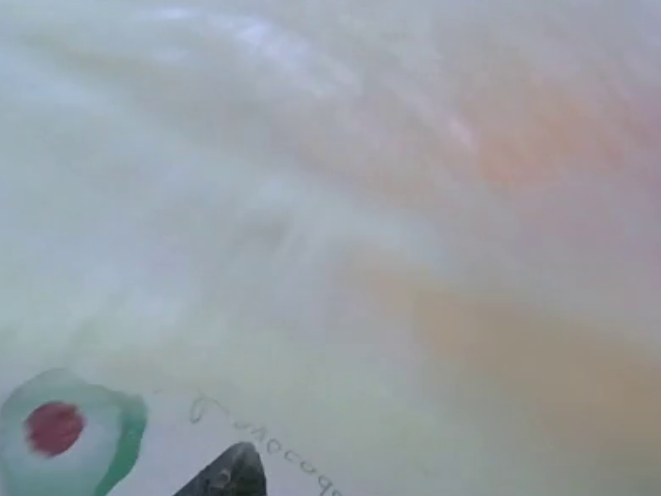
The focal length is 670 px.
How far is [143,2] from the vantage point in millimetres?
444

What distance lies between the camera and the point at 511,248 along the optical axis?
0.881 ft

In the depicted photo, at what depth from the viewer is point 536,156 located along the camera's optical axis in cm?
28.8

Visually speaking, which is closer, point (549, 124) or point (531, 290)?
point (531, 290)

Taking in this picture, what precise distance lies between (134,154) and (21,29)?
0.17 m

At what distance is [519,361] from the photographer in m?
0.24

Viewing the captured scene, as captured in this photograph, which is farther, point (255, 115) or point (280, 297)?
point (255, 115)

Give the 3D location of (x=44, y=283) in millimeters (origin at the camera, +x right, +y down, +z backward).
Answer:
(-138, 17, -341)

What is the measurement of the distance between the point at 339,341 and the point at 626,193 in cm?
13.4

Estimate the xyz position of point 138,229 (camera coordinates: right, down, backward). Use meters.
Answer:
(-0.093, -0.009, -0.338)

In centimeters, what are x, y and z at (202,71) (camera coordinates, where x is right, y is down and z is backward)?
(-7.2, -10.0, -38.7)

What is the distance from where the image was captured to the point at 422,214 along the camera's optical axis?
29.0 cm

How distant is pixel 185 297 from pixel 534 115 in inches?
7.10

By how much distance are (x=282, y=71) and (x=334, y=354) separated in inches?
6.75

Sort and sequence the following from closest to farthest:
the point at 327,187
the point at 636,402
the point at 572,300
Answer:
the point at 636,402 → the point at 572,300 → the point at 327,187

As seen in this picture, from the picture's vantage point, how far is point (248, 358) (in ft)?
0.93

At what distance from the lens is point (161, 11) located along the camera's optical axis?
432 millimetres

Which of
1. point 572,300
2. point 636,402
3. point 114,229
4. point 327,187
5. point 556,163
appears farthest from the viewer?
point 114,229

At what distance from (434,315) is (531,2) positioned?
0.605 feet

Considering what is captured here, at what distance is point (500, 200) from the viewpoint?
282 millimetres

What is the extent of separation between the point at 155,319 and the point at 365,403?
0.11 meters

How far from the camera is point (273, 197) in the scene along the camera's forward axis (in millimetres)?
322

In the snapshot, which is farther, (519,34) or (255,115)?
(255,115)
